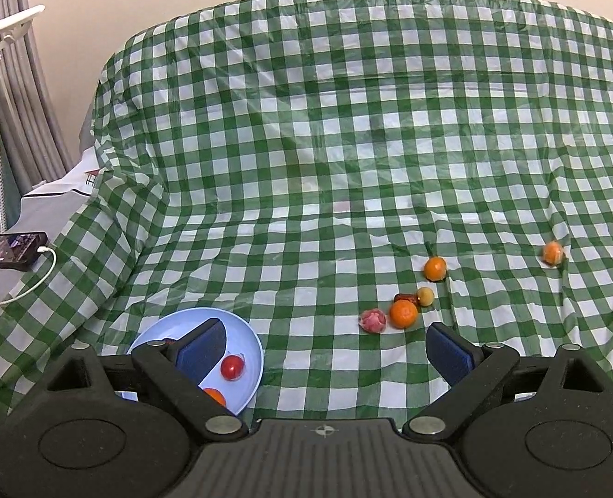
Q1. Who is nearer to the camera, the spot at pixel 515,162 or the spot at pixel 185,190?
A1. the spot at pixel 515,162

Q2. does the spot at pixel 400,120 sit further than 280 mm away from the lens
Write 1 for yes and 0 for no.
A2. 1

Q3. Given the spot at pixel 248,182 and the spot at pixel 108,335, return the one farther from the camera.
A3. the spot at pixel 248,182

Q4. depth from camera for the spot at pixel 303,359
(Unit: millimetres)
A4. around 422 mm

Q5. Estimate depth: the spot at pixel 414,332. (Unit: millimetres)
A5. around 427 mm

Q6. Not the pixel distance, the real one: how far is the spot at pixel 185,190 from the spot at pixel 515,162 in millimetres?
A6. around 709 mm

